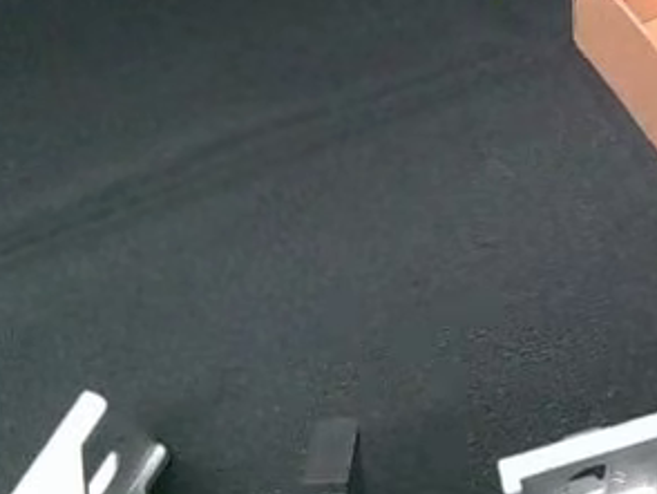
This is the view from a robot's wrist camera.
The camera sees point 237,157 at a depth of 27 centimetres.
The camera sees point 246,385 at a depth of 23 centimetres.
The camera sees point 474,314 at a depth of 23 centimetres.
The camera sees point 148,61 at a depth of 30 centimetres.
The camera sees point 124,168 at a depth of 28 centimetres.
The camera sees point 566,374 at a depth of 21 centimetres.
